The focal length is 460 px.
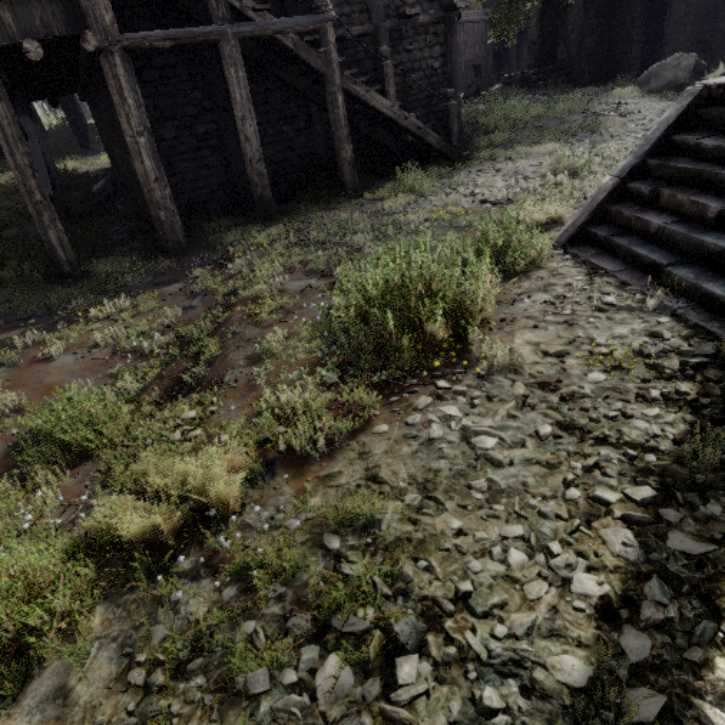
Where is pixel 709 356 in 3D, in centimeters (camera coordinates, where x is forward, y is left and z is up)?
(369, -275, 3)

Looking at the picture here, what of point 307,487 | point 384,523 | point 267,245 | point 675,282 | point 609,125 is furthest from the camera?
point 609,125

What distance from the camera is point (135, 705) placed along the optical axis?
2029 mm

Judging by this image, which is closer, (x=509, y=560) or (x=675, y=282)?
(x=509, y=560)

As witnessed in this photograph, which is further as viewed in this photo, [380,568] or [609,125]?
[609,125]

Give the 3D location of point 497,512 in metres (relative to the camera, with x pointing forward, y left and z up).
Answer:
(2.69, -0.81, -0.91)

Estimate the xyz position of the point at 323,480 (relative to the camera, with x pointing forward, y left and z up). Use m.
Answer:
(3.17, 0.28, -0.85)

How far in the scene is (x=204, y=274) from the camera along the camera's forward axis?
9121 mm

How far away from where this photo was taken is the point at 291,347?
16.9 feet

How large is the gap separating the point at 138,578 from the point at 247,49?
13.3 m

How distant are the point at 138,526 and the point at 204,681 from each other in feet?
3.78

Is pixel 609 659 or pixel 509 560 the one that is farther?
pixel 509 560

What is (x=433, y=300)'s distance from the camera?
15.7ft

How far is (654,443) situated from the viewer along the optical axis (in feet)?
9.77

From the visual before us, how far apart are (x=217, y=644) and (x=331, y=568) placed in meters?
0.69

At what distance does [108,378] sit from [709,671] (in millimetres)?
6979

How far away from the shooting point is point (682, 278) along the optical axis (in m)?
4.53

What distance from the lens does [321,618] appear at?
2.21 meters

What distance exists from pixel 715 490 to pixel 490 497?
4.05 ft

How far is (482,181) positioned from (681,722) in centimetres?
1080

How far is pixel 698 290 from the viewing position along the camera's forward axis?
14.3ft

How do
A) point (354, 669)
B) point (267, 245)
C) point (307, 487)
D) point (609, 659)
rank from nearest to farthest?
point (609, 659)
point (354, 669)
point (307, 487)
point (267, 245)

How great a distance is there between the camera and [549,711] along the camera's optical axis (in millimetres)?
1765
